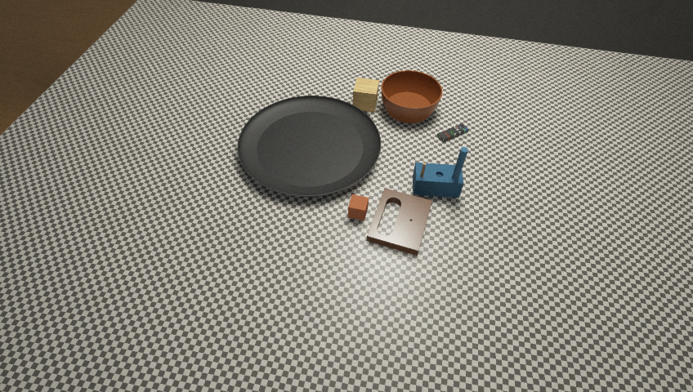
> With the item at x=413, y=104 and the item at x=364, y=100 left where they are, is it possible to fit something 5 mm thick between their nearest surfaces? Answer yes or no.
Yes.
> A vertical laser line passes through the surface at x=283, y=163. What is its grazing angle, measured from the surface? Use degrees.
About 90°.
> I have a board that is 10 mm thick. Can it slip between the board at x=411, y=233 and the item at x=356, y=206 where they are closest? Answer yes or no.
Yes.
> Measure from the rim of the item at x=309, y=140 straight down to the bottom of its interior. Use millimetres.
About 15 mm.
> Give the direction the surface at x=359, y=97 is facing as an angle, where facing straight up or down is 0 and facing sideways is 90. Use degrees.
About 90°.
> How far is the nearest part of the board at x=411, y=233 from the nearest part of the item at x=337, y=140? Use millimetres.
About 41 mm.
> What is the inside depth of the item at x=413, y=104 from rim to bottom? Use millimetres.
About 46 mm.
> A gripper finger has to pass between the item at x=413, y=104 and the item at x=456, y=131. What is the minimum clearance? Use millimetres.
About 44 mm.
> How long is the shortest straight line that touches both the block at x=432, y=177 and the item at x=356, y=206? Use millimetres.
About 87 mm.
